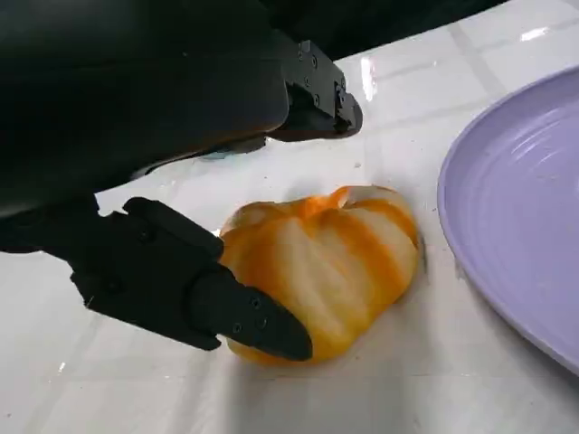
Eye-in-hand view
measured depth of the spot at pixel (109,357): 8 inches
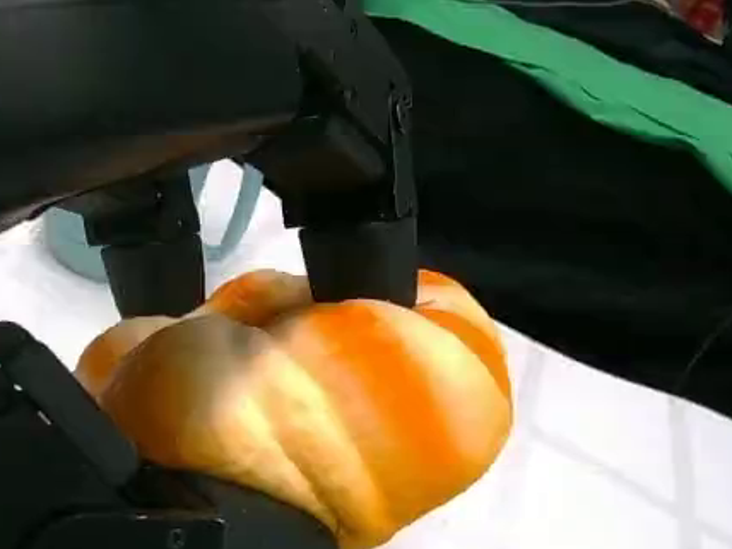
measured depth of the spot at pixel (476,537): 11 inches
